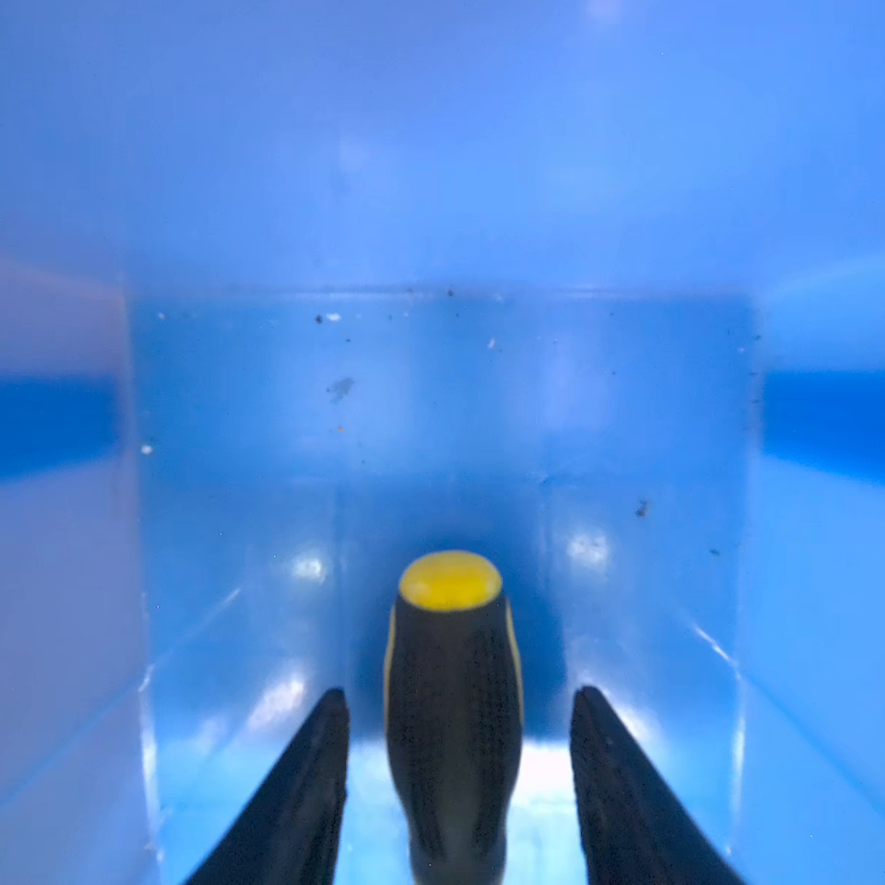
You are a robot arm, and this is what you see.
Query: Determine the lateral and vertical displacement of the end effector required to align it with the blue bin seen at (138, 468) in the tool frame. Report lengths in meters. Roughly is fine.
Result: Left by 0.07 m / up by 0.04 m.
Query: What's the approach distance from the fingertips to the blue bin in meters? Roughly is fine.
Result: About 0.03 m.
